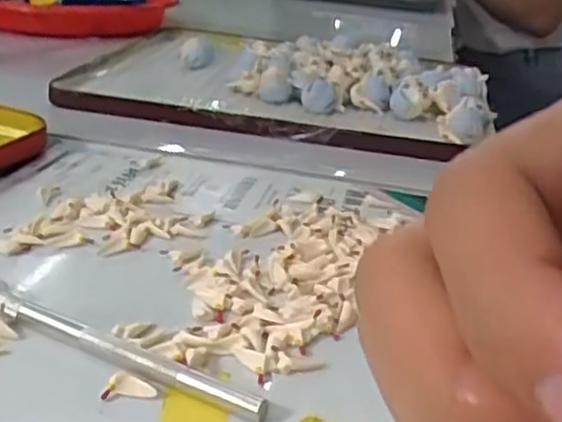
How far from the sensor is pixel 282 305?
269 millimetres

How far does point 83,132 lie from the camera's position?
1.557 feet

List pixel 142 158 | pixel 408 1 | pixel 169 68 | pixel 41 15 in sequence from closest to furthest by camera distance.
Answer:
1. pixel 142 158
2. pixel 169 68
3. pixel 41 15
4. pixel 408 1

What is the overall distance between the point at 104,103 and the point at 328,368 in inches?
11.21

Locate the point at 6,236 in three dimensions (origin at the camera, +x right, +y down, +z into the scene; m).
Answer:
(-0.119, 0.011, 0.302)

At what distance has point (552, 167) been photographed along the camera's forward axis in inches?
3.92

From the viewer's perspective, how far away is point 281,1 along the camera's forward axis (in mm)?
1026

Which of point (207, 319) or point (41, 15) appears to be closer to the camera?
point (207, 319)

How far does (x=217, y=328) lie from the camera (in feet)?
0.818

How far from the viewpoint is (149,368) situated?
0.226 meters

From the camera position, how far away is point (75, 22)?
64.5cm

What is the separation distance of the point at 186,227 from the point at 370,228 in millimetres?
87

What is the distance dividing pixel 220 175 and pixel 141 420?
0.195 meters

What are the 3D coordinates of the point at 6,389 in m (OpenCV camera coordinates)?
(-0.086, 0.056, 0.220)

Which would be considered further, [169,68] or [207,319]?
[169,68]

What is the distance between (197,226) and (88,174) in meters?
0.089

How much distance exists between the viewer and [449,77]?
0.520m

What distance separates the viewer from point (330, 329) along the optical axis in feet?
0.844

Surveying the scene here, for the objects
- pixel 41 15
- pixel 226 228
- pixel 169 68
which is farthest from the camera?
pixel 41 15

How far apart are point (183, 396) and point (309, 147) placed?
0.787ft

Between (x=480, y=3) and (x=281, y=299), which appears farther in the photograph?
(x=480, y=3)

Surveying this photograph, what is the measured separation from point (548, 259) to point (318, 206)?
26.7 cm

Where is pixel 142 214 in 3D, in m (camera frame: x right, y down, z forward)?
(-0.066, 0.001, 0.330)
